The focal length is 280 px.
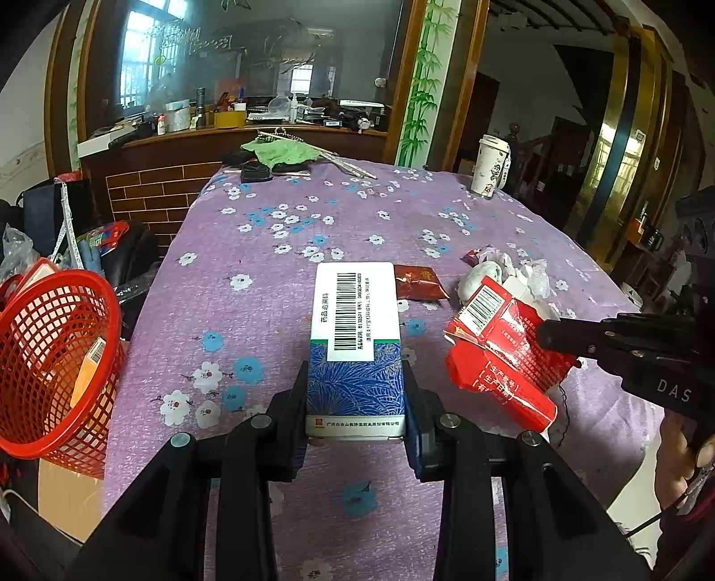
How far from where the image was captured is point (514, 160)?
247.6cm

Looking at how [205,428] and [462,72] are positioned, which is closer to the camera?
[205,428]

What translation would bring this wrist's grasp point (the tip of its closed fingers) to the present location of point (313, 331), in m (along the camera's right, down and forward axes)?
(-0.016, -0.021, -0.025)

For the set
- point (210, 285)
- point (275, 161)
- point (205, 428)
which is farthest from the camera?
point (275, 161)

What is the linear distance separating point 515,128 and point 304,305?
338.0 centimetres

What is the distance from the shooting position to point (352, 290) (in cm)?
11.6

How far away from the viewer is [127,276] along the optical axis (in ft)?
2.11

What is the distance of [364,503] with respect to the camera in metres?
0.13

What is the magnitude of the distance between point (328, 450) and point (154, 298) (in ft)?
0.73

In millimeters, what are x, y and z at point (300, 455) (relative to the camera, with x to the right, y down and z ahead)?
(-18, 50, 76)

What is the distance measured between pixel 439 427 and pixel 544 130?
224.64 inches

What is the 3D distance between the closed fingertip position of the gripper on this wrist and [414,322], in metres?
0.15

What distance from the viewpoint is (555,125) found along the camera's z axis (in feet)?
10.33

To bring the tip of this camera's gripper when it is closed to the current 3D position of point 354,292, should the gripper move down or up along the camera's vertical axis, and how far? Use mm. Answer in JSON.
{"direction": "up", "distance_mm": 37}

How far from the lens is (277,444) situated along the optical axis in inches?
2.81

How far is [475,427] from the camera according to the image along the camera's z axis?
0.237 ft

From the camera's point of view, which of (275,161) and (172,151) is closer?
(275,161)

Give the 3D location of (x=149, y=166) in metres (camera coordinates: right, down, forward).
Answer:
(-0.719, -0.457, 0.673)

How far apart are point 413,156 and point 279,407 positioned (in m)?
1.21

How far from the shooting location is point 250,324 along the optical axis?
0.23 metres

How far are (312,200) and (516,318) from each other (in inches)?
15.67

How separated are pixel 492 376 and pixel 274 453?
4.04 inches

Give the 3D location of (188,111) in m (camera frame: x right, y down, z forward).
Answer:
(-0.589, -0.653, 0.665)

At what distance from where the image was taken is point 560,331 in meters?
0.13

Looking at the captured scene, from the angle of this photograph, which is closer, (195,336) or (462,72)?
(195,336)

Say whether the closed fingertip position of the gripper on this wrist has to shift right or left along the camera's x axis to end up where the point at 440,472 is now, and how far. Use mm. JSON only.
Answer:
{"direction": "right", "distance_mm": 25}

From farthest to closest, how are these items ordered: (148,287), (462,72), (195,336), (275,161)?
(462,72) > (148,287) > (275,161) > (195,336)
